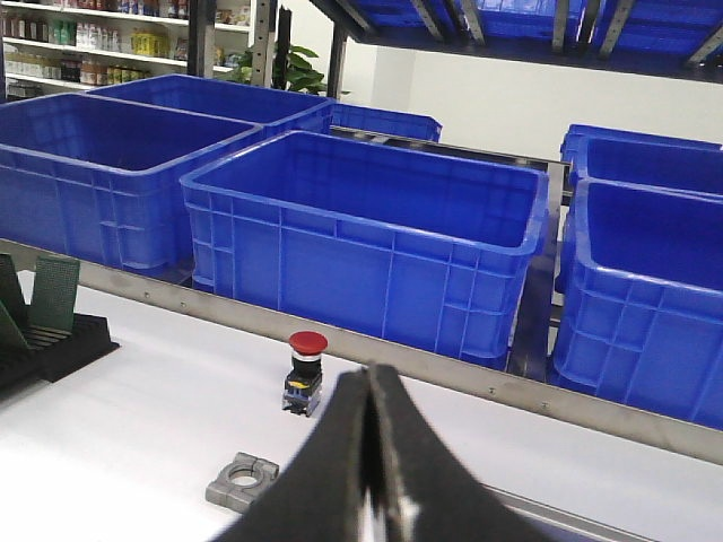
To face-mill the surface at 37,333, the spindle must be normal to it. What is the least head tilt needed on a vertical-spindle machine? 3°
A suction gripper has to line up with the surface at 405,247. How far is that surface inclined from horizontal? 83°
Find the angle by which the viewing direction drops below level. 20°
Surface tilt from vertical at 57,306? 19°
